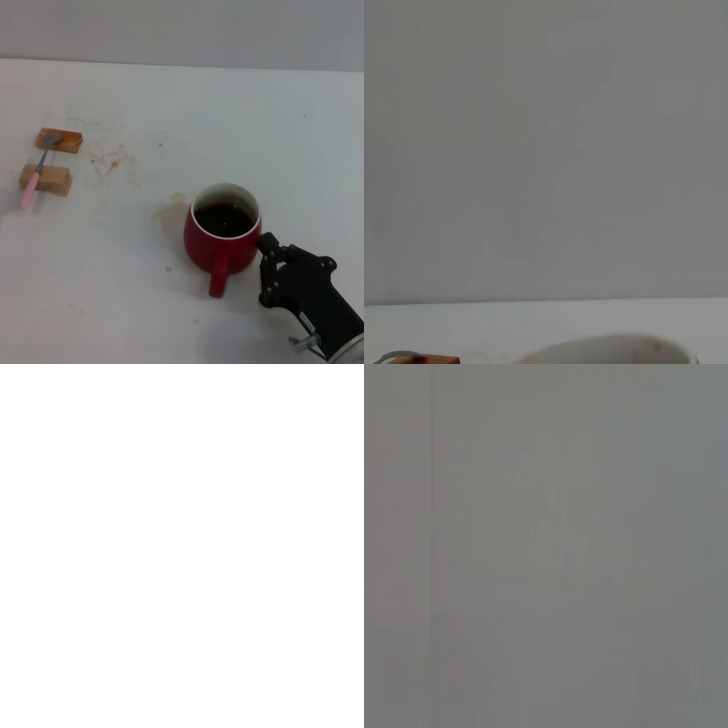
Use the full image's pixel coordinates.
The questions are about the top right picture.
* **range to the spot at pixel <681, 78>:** 51.0cm
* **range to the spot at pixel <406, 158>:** 63.6cm
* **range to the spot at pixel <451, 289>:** 65.4cm
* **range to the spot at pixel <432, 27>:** 58.6cm
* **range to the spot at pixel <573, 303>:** 59.5cm
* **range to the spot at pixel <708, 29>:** 49.1cm
